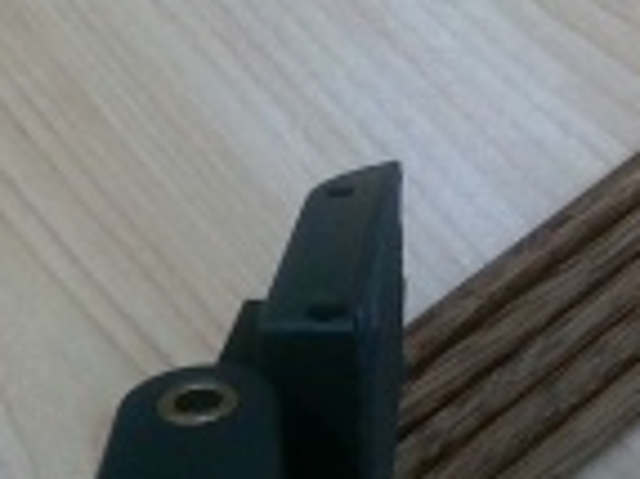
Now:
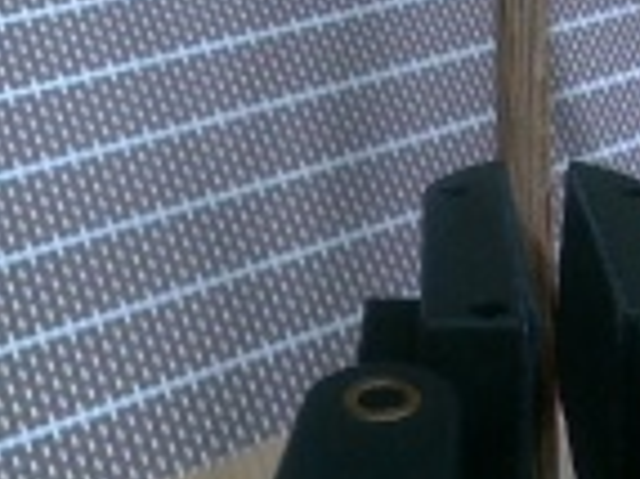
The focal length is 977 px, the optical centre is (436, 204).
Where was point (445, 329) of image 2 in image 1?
on the gripper
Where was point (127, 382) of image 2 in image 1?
out of view
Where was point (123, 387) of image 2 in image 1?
out of view
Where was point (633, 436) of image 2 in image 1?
on the gripper
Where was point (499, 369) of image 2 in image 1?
on the gripper
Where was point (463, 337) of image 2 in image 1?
on the gripper
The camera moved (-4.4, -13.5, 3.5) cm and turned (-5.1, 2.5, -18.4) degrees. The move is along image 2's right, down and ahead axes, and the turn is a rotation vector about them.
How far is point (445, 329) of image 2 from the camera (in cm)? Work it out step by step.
Same point in image 1: it moves with the camera, so can't triangulate
Depth by eye ≈ 7.8 cm
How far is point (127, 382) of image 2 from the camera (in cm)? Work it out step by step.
Same point in image 1: out of view, so can't triangulate
Depth by eye ≈ 14.0 cm
